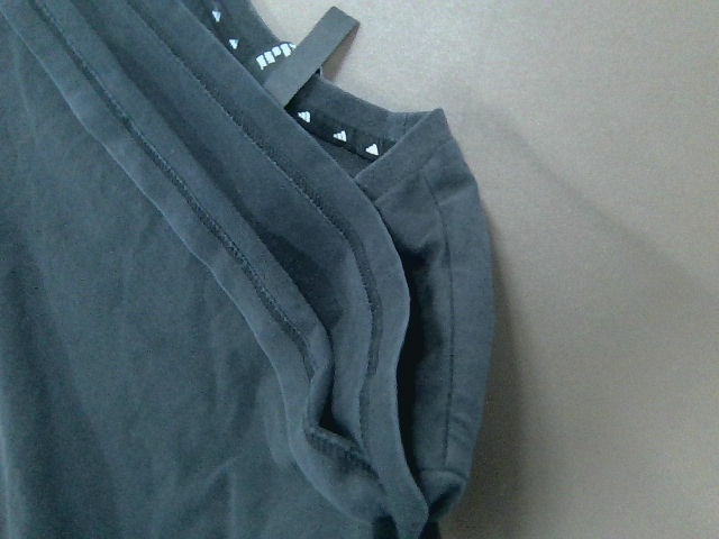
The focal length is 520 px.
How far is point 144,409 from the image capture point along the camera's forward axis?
0.242 metres

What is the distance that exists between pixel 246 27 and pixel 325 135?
0.232ft

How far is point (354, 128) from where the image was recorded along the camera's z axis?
0.235 meters

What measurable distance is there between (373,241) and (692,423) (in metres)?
0.141

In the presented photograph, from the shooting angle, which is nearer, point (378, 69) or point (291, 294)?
point (291, 294)

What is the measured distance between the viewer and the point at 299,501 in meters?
0.216

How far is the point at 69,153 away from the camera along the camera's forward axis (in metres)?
0.263

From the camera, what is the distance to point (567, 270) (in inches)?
8.43

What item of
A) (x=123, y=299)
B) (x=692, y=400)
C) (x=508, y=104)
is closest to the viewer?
(x=692, y=400)

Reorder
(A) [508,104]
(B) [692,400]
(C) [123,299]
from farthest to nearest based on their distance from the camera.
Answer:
(C) [123,299] → (A) [508,104] → (B) [692,400]

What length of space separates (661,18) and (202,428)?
0.852ft

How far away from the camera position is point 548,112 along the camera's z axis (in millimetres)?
220

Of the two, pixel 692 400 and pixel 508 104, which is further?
pixel 508 104

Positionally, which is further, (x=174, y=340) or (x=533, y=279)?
(x=174, y=340)

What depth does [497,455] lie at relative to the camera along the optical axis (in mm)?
218

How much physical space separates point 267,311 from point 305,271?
0.023 meters

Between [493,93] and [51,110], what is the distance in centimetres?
22.1

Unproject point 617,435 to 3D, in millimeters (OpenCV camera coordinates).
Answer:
(102, 67, 206)

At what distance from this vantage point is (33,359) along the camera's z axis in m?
0.254

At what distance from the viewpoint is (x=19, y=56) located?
0.272 metres

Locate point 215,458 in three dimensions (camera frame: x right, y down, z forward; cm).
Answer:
(-6.5, 8.5, 23.1)

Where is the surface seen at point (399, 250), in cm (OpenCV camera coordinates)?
(1.6, -0.7, 21.7)

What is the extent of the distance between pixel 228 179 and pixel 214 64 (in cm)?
5.6
